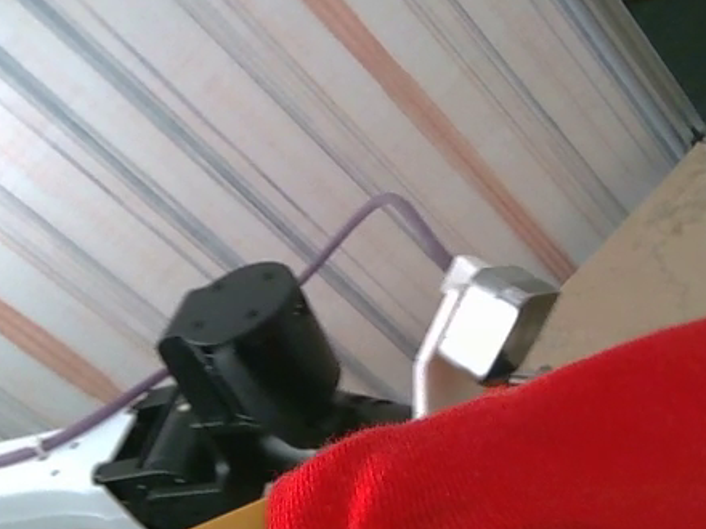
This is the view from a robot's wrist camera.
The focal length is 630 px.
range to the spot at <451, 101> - 79 centimeters
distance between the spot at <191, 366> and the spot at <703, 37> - 288 centimeters
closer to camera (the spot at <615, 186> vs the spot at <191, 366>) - The spot at <191, 366>
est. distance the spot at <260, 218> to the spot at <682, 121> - 57 centimeters
